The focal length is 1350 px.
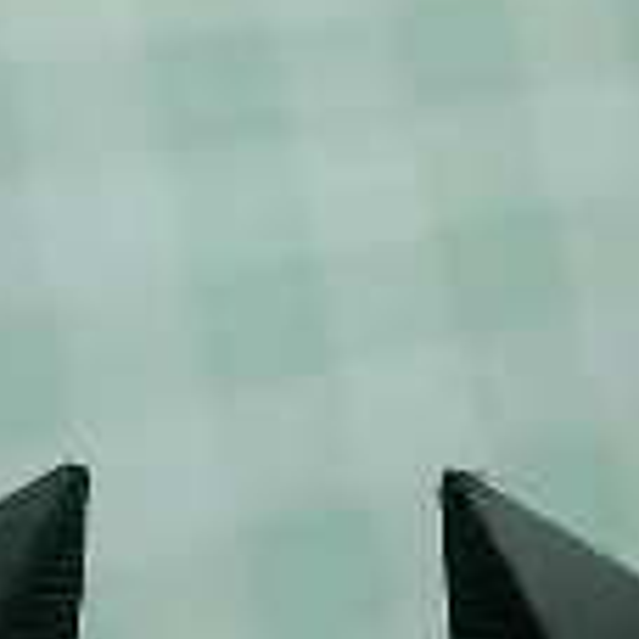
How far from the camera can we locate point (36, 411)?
0.37m

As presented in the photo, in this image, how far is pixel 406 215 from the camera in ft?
1.33

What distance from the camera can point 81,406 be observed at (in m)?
0.37

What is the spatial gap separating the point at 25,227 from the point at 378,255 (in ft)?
0.34

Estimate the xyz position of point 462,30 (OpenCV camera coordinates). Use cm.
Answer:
(4.5, -9.1, 42.3)

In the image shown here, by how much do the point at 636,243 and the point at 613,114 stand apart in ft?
0.14

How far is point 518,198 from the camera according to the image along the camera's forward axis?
41.7 cm

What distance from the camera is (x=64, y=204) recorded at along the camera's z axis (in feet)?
1.25

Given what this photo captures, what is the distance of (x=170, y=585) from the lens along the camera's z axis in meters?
0.37

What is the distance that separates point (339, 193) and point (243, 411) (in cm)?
7.2

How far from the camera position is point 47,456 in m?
0.37

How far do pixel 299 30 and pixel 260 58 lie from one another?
1.6 centimetres

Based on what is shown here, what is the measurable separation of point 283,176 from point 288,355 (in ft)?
0.18

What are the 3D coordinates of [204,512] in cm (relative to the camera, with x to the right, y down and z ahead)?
(-3.2, 5.4, 37.4)

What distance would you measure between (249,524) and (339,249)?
0.09 m

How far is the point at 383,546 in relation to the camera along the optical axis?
0.39 m

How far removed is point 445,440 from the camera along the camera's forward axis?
0.40 meters

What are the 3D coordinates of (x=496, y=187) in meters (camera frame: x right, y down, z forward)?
(0.054, -0.041, 0.416)
